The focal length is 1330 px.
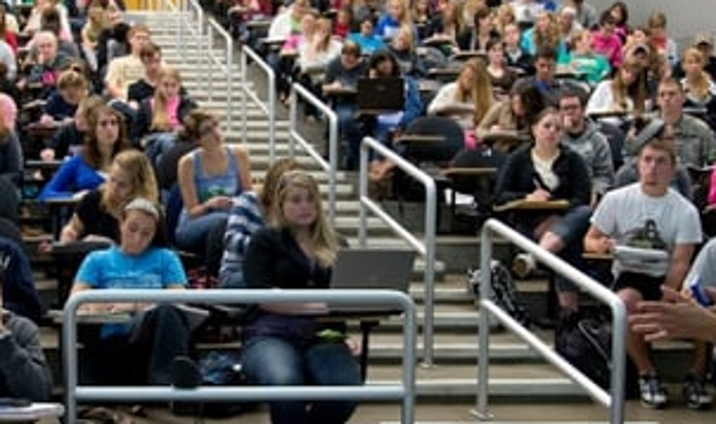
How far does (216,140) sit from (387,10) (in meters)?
7.65

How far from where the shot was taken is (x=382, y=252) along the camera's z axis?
612 cm

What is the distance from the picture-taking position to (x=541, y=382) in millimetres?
7114

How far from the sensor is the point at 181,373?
5.23 m

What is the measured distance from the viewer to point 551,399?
23.2 feet

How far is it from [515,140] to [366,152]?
149cm

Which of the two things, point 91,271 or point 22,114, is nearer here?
point 91,271

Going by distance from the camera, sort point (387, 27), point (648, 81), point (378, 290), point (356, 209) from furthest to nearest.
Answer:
point (387, 27) > point (648, 81) > point (356, 209) > point (378, 290)

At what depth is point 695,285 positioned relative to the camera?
21.3 ft

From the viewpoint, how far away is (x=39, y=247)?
7.51 meters

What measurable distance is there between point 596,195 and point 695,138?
1.40 m

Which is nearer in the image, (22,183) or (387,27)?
(22,183)

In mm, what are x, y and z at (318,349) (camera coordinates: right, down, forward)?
(-177, 610, 5929)

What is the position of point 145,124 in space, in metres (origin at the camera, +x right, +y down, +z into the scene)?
(-1.72, -0.71, 10.63)

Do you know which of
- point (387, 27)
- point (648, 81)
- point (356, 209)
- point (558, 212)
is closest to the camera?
point (558, 212)

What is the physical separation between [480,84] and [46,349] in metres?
5.30

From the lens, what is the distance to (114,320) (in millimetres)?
5796

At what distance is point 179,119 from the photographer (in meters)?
10.6

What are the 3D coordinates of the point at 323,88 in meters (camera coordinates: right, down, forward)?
(-0.31, -1.09, 11.75)

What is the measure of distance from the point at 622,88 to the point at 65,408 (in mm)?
7743

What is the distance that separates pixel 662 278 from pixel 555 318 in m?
0.84

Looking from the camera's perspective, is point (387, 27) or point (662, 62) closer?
point (662, 62)

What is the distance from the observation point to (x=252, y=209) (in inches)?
296
